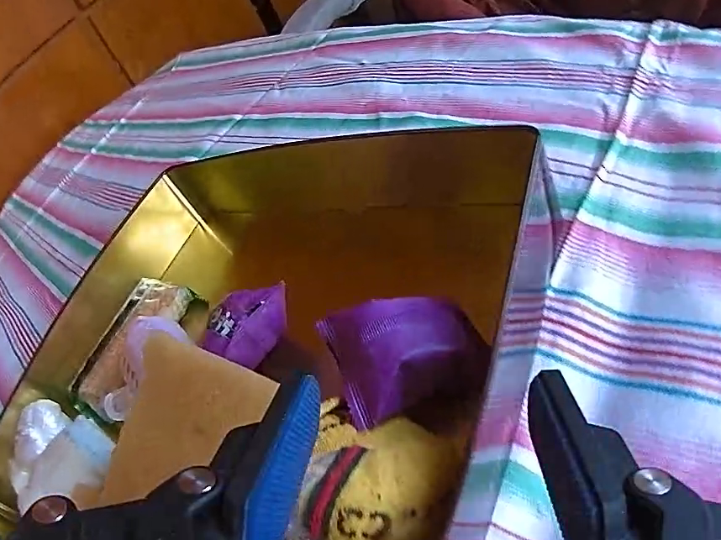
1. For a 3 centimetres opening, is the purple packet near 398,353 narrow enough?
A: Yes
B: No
B: No
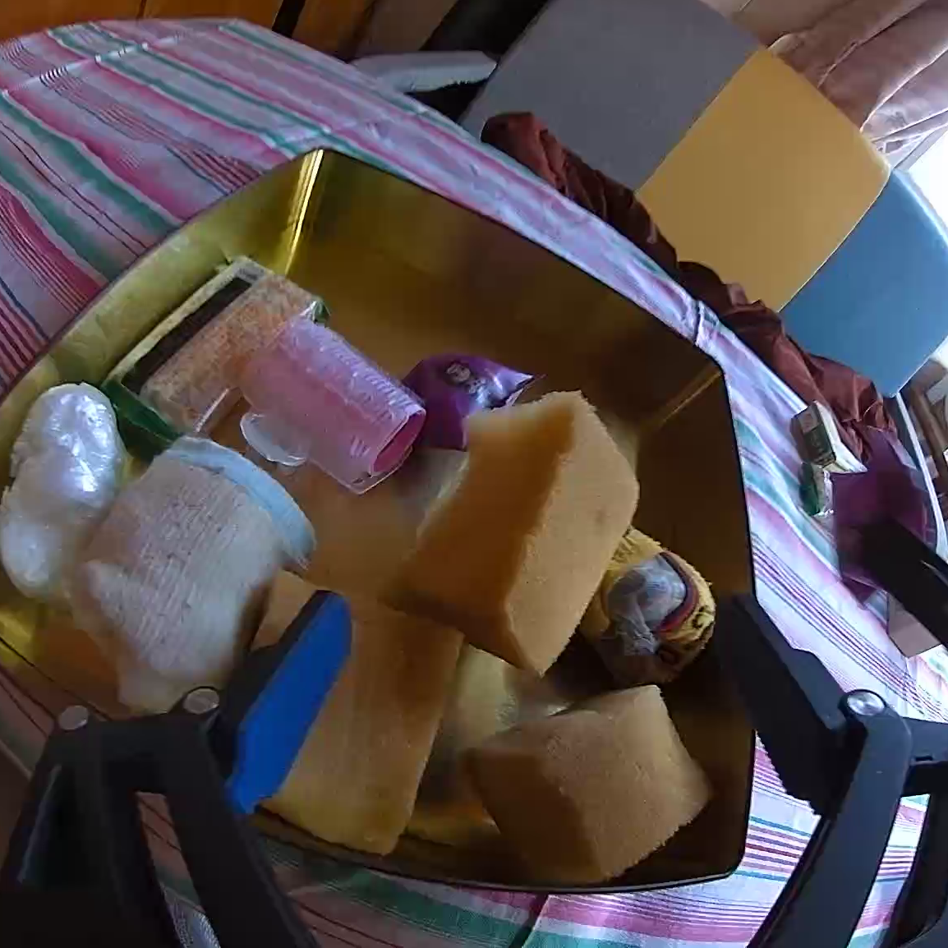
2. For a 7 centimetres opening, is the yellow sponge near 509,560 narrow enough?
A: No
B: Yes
B: Yes
